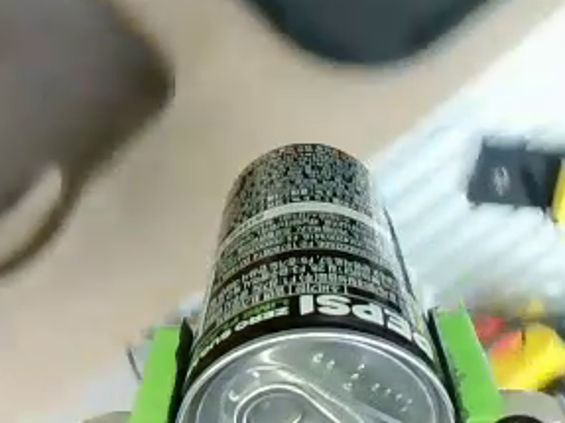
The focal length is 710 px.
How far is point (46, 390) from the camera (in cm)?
47.3
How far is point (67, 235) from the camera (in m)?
0.412
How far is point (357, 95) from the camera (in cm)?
38.9
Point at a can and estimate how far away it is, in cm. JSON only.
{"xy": [315, 412], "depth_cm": 11.3}
